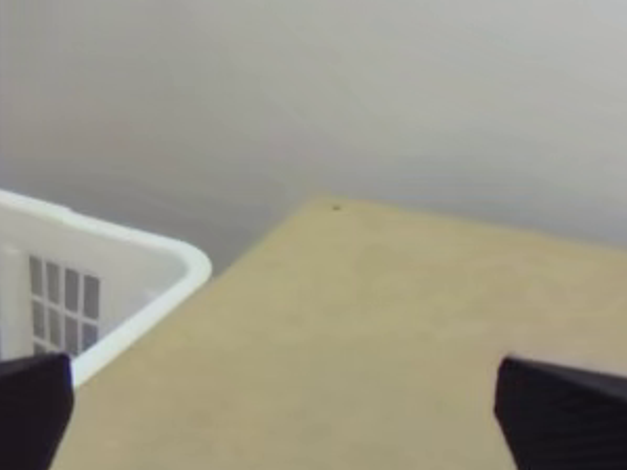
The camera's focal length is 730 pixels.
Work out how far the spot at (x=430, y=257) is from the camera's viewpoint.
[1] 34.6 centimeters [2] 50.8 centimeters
2
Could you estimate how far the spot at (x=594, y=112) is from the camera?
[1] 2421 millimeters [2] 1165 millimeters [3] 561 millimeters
3
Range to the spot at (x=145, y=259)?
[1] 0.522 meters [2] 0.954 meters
1
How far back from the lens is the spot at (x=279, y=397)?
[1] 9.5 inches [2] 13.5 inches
2
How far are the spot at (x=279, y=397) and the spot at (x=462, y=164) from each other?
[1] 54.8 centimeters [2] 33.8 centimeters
2
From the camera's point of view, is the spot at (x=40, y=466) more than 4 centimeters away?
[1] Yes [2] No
1
